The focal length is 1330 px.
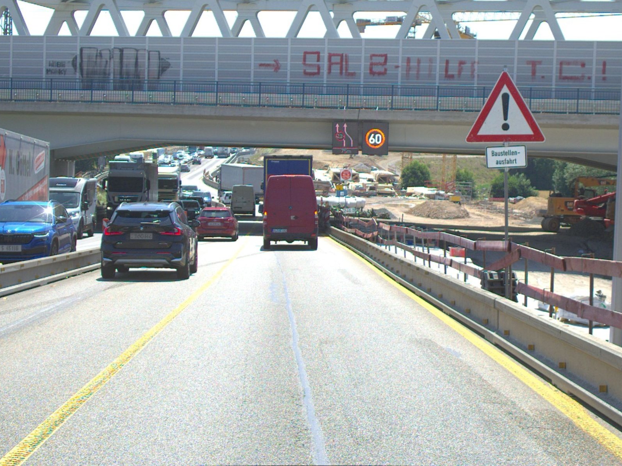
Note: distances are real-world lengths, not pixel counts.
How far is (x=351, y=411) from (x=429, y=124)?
59.7m

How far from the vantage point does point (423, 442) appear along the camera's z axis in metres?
8.76

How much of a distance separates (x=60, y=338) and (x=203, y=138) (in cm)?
5682

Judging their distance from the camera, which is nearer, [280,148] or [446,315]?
[446,315]

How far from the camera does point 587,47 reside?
257ft

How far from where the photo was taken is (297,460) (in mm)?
8073

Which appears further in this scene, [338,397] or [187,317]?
[187,317]

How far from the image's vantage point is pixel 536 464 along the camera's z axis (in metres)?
8.02

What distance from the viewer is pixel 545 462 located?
26.8 ft

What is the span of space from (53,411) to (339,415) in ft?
6.94

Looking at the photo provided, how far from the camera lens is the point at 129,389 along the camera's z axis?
11141 millimetres

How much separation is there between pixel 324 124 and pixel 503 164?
51.5m

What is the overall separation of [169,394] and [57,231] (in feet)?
67.9

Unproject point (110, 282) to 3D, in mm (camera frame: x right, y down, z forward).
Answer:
(-3935, 967, 26168)

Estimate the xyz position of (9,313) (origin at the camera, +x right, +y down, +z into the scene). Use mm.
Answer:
(-4202, 1116, 18568)

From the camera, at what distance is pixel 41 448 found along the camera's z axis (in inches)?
329

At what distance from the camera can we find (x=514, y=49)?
7934 centimetres

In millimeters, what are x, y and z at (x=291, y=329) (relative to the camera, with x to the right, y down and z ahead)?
(-241, 1206, 16838)

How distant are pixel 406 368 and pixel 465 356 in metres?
1.36

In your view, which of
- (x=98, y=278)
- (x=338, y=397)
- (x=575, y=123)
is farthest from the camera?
(x=575, y=123)

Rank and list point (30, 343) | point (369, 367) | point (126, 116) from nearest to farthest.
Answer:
point (369, 367), point (30, 343), point (126, 116)

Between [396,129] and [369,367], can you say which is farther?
[396,129]

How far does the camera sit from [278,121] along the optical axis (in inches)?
2784
